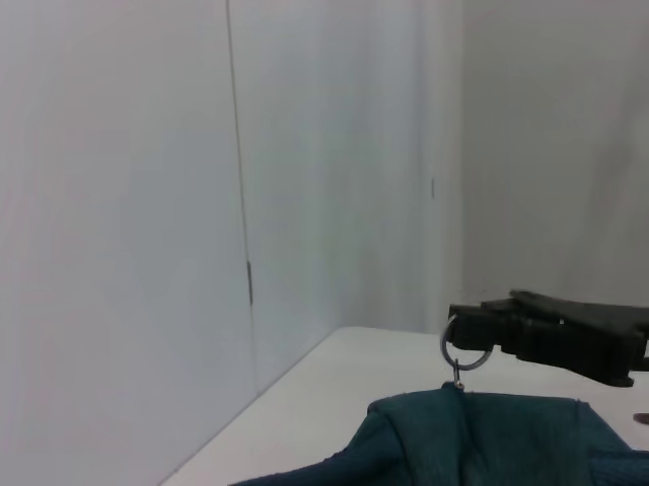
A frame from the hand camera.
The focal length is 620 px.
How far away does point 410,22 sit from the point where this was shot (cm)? 101.1
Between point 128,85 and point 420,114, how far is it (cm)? 75.6
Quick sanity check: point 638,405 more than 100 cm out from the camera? no
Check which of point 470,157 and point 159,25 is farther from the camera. point 470,157
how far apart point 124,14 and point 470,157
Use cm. 118.3
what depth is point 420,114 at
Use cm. 110.2
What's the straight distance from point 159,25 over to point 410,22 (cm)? 65.3
